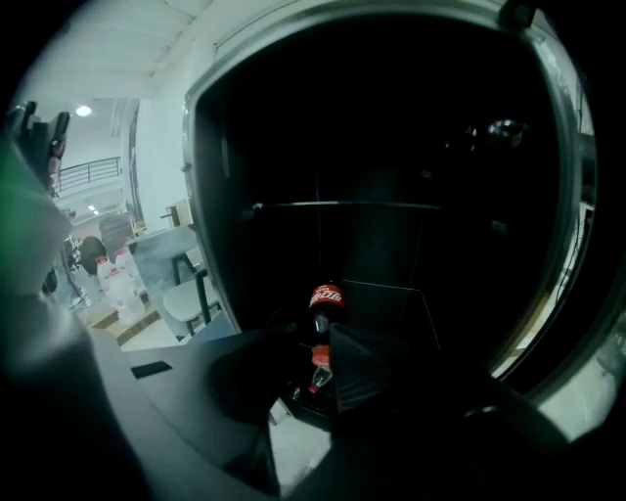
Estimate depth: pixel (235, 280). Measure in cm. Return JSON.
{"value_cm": 18.7}
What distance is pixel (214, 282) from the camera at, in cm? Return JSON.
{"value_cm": 17.1}
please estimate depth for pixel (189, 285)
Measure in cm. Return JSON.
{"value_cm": 81.2}
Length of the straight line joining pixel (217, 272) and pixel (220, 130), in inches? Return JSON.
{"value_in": 6.9}
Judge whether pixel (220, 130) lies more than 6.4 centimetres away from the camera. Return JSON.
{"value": true}
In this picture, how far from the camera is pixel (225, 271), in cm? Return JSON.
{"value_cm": 17.4}
